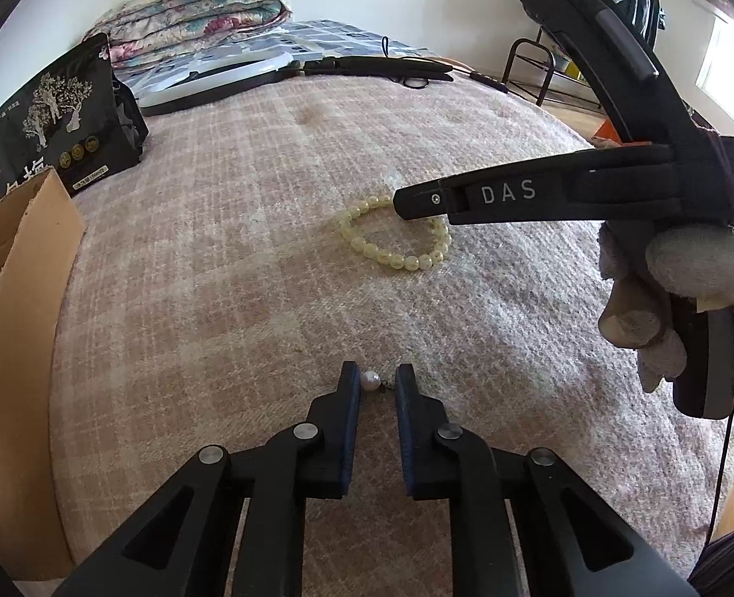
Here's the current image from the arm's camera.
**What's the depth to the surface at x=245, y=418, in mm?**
Roughly 109 mm.

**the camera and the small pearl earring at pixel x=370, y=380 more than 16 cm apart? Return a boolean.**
false

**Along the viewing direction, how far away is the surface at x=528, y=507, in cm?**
It's roughly 4.8 cm from the lens.

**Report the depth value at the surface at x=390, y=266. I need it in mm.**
155 mm.

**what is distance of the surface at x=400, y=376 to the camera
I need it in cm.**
10.4 cm, roughly.

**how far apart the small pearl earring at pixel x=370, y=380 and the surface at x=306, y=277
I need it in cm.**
Looks like 6.0 cm.

